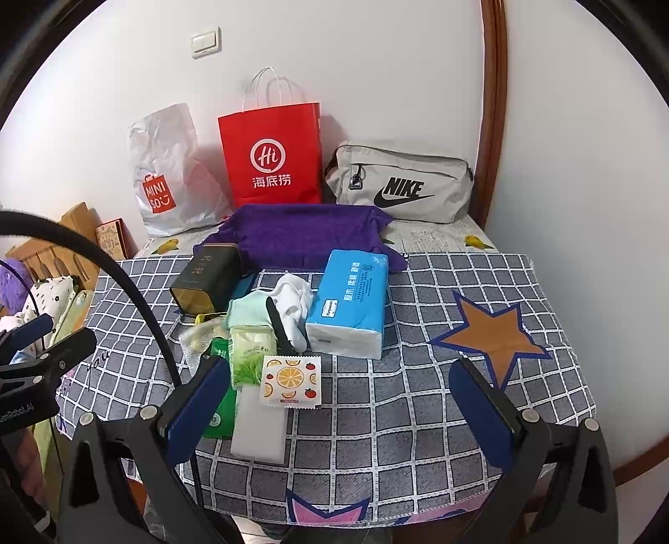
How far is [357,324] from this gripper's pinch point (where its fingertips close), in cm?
15.3

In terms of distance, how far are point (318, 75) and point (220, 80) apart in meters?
0.271

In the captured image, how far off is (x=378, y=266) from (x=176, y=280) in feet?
1.008

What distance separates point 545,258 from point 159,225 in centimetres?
97.1

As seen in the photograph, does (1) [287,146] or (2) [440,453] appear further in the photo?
(1) [287,146]

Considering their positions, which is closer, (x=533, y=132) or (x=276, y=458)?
(x=276, y=458)

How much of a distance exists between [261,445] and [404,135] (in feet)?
2.467

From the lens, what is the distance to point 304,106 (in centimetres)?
45.7

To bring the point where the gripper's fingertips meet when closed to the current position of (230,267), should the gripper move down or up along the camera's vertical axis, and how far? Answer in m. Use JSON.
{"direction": "up", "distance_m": 0.064}

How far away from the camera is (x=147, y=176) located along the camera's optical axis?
1.426 feet

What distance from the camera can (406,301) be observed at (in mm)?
380

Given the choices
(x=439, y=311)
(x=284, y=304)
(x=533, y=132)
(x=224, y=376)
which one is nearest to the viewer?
(x=224, y=376)

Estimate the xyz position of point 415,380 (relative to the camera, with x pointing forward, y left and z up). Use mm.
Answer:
(269, -86, -108)

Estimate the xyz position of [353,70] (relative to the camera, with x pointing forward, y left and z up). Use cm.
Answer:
(49.5, -3.6, 55.4)

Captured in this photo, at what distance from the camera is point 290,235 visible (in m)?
0.529

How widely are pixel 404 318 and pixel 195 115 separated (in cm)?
75.0

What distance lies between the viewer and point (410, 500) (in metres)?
0.177

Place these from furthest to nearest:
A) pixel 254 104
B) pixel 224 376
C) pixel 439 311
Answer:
pixel 254 104 → pixel 439 311 → pixel 224 376

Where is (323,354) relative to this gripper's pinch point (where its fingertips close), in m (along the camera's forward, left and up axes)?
(0.184, 0.022, -0.051)

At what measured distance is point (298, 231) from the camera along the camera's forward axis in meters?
0.543

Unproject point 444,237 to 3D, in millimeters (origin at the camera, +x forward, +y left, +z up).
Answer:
(526, -229, 105)

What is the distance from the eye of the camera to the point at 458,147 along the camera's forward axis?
635 mm

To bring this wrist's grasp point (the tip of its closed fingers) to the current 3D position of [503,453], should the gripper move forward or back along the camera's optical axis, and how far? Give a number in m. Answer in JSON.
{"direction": "back", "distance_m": 0.075}

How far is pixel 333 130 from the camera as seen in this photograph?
60.6 cm

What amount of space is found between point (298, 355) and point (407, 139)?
636 mm

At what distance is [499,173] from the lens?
0.615 meters

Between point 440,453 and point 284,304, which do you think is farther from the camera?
point 284,304
